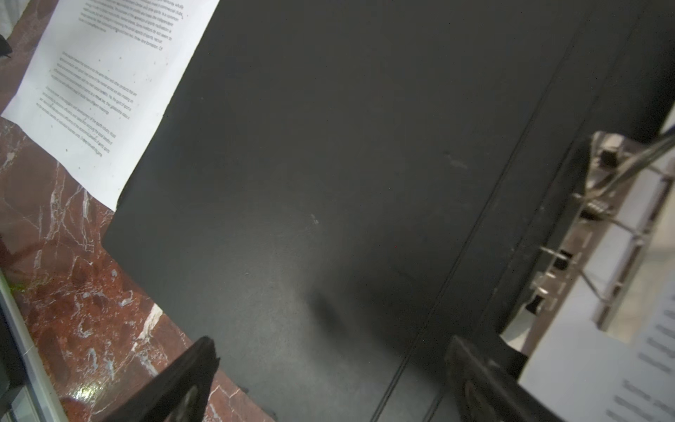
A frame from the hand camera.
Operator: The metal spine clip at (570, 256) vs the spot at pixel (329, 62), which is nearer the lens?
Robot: the metal spine clip at (570, 256)
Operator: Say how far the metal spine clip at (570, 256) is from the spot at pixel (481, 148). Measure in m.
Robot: roughly 0.058 m
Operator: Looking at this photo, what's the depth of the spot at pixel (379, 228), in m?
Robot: roughly 0.133 m
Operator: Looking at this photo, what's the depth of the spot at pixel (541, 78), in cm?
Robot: roughly 11.8 cm
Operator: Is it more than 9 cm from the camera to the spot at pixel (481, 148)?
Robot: yes
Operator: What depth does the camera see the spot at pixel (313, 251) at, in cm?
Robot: roughly 14.2 cm
